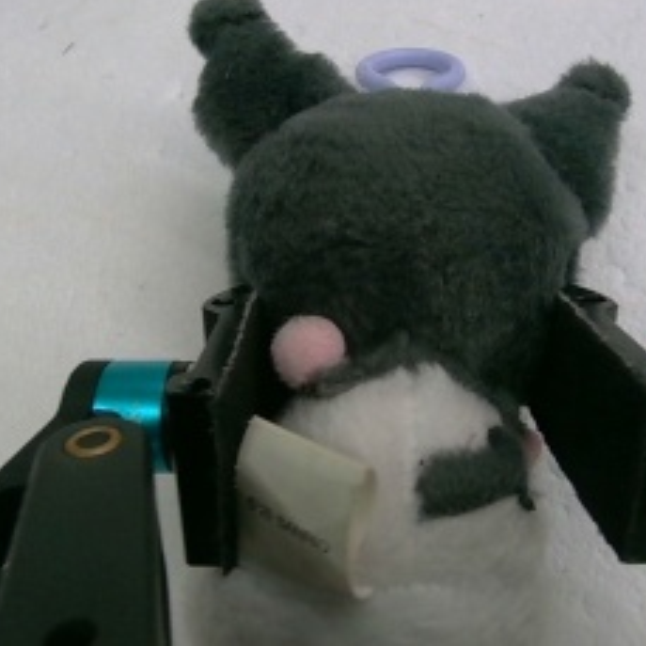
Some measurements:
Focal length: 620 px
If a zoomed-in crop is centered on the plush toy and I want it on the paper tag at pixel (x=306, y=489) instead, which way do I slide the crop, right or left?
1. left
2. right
1.
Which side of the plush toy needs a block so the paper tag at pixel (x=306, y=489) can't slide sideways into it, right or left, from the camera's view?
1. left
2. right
1.
